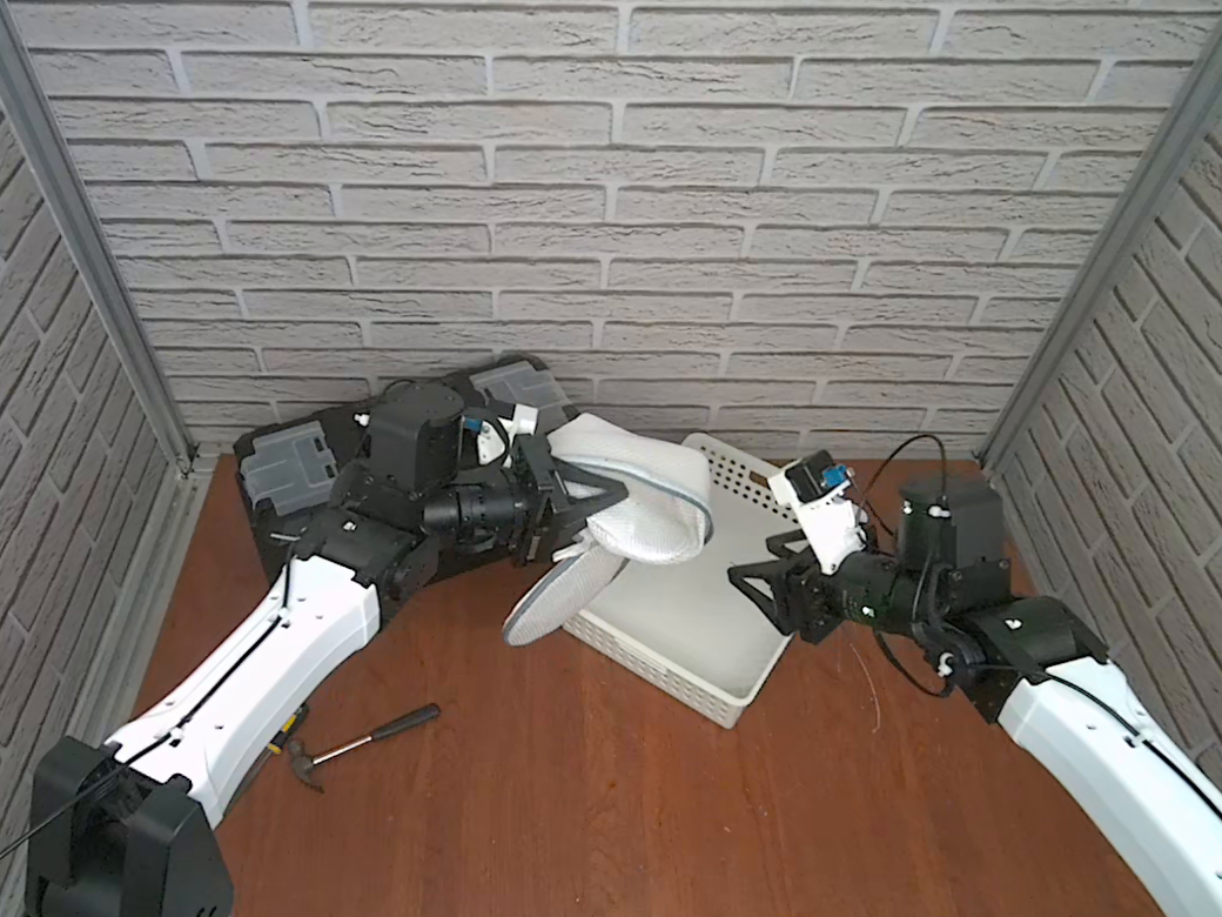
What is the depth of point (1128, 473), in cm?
98.7
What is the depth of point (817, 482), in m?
0.659
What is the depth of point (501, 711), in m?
0.973
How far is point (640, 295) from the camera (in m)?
1.072
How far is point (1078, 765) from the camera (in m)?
0.502
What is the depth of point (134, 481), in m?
1.144
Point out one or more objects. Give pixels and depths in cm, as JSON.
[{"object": "black handled hammer", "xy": [302, 756], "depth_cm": 92.7}]
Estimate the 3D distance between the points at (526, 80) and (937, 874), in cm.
90.9
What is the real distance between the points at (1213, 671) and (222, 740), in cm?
93.4
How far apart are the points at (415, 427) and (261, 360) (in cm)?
66.1
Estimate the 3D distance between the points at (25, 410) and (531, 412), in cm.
55.5
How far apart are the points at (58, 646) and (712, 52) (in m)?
0.950
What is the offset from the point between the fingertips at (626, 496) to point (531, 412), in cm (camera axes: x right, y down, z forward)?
-8.2, -7.6, 2.6
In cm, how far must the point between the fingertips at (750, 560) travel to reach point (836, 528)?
11.8
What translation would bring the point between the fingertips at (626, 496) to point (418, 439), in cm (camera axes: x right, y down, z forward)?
-15.6, -3.3, -14.7
